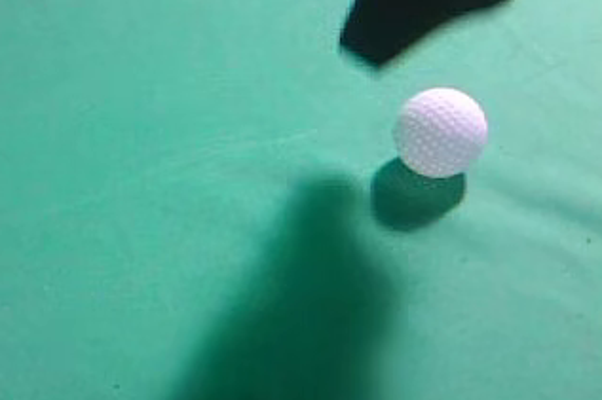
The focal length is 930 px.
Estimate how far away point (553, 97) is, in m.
0.460
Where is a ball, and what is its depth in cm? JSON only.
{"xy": [441, 129], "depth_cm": 40.5}
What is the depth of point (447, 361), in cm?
36.6
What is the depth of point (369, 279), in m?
0.396
